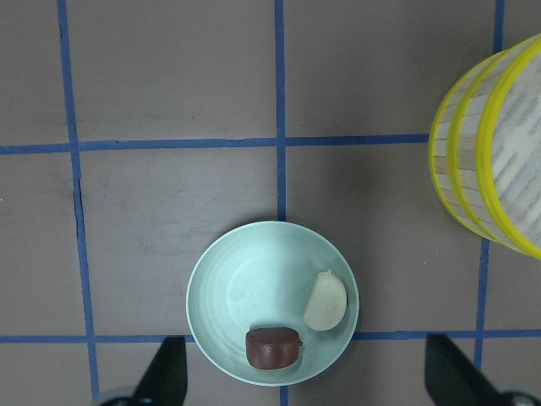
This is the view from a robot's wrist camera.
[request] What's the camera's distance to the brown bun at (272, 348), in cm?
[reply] Roughly 43.9 cm from the viewpoint.
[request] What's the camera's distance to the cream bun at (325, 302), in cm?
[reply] Roughly 43.4 cm from the viewpoint.
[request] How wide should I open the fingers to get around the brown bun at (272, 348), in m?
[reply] Approximately 0.062 m.
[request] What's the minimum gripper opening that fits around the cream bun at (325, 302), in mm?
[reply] It measures about 42 mm.
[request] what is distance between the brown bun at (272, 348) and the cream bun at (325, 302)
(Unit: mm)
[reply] About 80 mm.
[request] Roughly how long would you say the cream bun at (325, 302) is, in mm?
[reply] 64 mm end to end.
